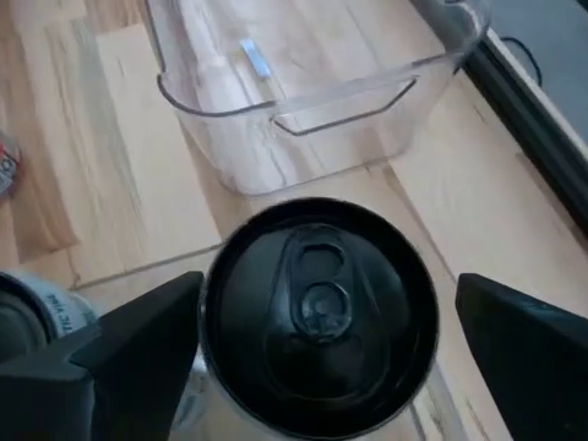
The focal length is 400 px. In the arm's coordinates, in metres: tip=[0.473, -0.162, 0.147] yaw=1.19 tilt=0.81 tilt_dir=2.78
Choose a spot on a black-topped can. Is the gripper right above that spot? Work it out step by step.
Black-topped can: pixel (317, 305)
Where the gripper would land: (332, 291)
Gap right in the image ≈ -0.004 m
Gap up in the image ≈ -0.006 m
Image right, in the arm's axes = (cos(yaw), sin(yaw)) = (cos(1.19), sin(1.19)) = (0.372, 0.928)
Image up, in the arm's axes = (-sin(yaw), cos(yaw)) = (-0.928, 0.372)
Move = gap right · image right + gap up · image up = -0.004 · (0.372, 0.928) + (-0.006) · (-0.928, 0.372) = (0.004, -0.006) m
Goal = tip + move = (0.473, -0.162) + (0.004, -0.006) = (0.477, -0.168) m
Distance to move = √(0.004² + (-0.006)²) = 0.007 m
Lined up (within 0.02 m)? 0.007 < 0.02, so yes
